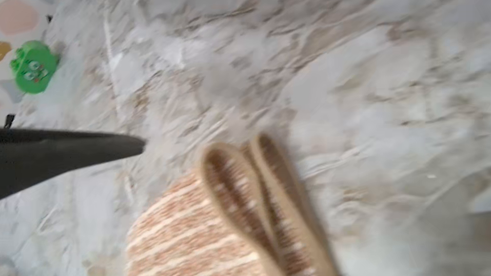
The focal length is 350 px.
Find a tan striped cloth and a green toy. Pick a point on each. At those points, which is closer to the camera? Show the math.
Tan striped cloth: pixel (232, 273), depth ≈ 17.8 cm
Green toy: pixel (33, 63), depth ≈ 45.4 cm
Comparison: 17.8 < 45.4
Closer: tan striped cloth
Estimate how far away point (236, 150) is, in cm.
20.2
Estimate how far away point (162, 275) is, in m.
0.201
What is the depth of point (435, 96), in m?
0.163
